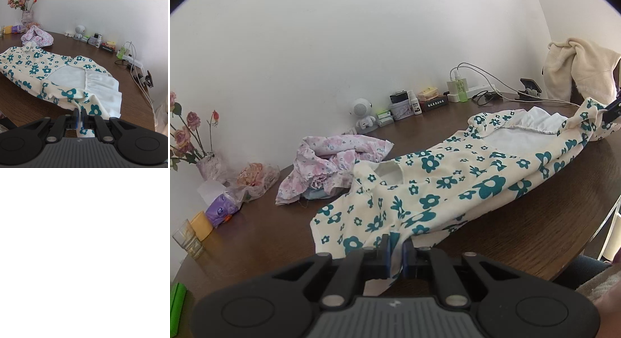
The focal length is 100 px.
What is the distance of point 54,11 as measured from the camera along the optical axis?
716mm

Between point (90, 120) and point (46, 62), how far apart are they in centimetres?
32.6

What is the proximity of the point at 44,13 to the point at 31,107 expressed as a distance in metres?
1.013

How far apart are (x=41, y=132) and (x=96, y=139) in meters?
0.040

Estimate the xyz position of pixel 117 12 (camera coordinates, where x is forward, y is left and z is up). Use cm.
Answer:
(56.9, -26.4, 56.3)

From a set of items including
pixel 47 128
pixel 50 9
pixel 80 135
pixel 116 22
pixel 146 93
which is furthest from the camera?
pixel 50 9

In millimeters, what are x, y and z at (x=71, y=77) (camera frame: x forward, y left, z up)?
(330, 42, 22)

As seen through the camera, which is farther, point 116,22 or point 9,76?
point 116,22

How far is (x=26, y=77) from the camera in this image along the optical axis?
19.1 centimetres

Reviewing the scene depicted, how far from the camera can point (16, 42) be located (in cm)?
48.4

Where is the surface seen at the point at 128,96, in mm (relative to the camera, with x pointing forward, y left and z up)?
(335, -168, -45)

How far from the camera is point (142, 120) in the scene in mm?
259

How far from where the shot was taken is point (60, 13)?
0.714m

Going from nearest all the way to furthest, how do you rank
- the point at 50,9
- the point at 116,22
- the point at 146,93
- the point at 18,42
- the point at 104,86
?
the point at 104,86 < the point at 146,93 < the point at 18,42 < the point at 116,22 < the point at 50,9

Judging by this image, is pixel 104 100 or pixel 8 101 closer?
pixel 8 101

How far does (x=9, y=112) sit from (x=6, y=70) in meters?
0.116

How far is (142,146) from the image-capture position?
0.042 metres

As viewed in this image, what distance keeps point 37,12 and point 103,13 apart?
0.729m

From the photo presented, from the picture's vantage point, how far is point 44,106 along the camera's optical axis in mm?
220

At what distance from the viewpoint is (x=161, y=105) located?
0.516 m

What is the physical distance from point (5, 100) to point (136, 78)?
562 mm

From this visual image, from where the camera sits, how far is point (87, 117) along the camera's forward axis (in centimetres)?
10.3

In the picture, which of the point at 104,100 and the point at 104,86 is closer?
the point at 104,100
